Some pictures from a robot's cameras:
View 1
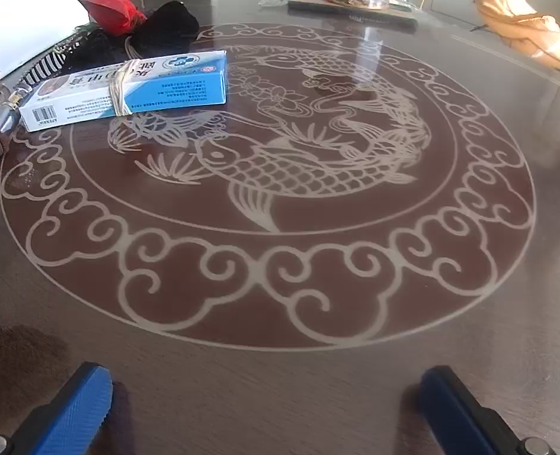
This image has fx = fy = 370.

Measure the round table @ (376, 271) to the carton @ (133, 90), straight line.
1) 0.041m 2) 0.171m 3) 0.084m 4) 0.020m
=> 2) 0.171m
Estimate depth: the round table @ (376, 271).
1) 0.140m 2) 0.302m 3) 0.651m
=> 1) 0.140m
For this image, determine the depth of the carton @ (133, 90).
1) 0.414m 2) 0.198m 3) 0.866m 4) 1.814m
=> 2) 0.198m
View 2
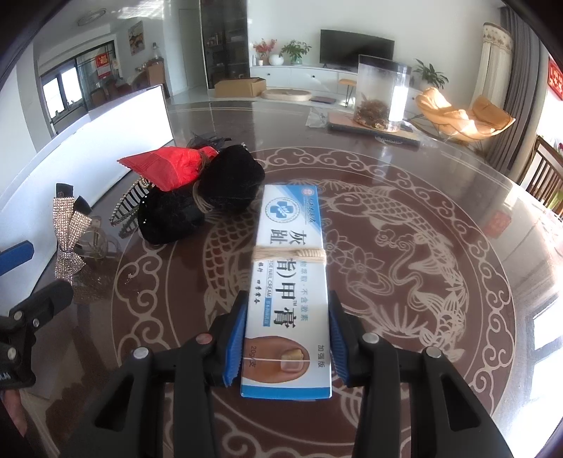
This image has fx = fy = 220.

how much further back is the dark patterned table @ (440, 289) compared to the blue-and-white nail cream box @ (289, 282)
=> 0.020m.
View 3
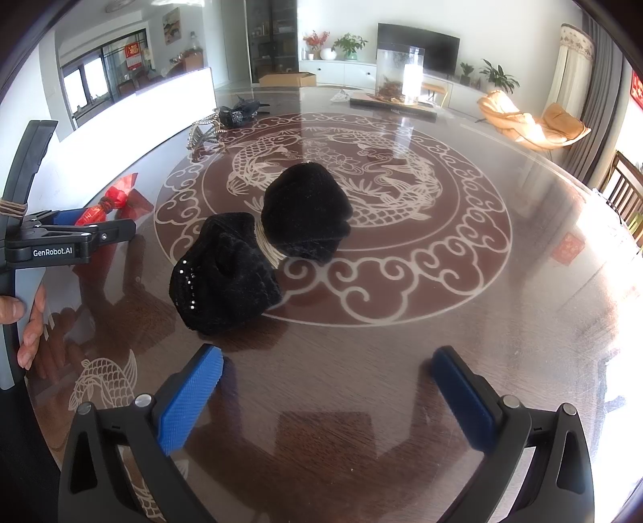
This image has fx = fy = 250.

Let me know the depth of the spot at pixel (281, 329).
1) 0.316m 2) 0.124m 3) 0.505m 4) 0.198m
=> 2) 0.124m
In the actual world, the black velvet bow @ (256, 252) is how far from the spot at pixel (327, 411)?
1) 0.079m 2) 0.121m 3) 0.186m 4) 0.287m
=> 1) 0.079m
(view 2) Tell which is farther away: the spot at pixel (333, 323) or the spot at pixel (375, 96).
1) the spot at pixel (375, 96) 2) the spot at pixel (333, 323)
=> 1) the spot at pixel (375, 96)
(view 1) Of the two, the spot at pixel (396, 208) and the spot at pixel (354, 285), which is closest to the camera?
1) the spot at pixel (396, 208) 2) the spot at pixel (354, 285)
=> 2) the spot at pixel (354, 285)
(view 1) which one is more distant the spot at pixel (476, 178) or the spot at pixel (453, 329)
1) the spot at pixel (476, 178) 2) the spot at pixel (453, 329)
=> 1) the spot at pixel (476, 178)
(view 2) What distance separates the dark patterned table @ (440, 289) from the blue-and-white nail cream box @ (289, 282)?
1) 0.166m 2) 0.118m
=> 2) 0.118m
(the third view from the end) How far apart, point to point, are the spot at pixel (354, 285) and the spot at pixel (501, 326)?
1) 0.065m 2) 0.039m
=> 1) 0.065m
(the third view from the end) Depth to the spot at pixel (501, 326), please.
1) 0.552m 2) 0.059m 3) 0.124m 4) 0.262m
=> 3) 0.124m
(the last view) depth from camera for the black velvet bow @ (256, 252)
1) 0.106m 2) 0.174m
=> 1) 0.106m
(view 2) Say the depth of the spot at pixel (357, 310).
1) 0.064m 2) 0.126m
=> 2) 0.126m
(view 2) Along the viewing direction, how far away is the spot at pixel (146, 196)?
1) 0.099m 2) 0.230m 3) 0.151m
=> 3) 0.151m
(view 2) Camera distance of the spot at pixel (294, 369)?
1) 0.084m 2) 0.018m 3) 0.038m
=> 1) 0.084m
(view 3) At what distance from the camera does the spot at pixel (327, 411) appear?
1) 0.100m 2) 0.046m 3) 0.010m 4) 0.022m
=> 1) 0.100m
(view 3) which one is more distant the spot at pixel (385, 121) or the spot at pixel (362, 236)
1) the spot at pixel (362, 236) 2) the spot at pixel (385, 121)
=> 2) the spot at pixel (385, 121)
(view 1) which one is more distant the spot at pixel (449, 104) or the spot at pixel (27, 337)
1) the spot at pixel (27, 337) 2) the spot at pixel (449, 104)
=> 2) the spot at pixel (449, 104)
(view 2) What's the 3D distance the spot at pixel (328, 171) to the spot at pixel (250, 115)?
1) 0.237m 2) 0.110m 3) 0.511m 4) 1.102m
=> 1) 0.237m
